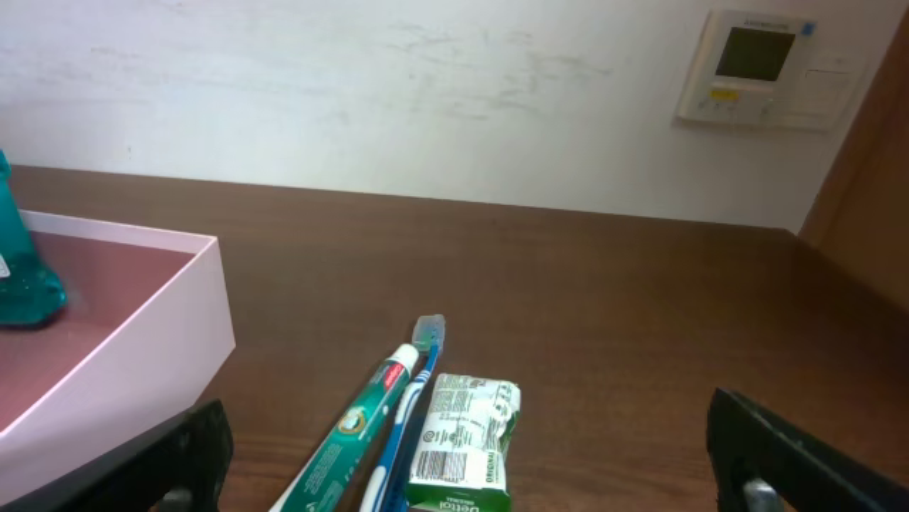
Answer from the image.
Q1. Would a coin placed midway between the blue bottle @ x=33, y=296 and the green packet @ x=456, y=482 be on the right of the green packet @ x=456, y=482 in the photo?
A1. no

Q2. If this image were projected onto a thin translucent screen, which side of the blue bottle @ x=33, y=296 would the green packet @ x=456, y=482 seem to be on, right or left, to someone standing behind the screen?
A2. left

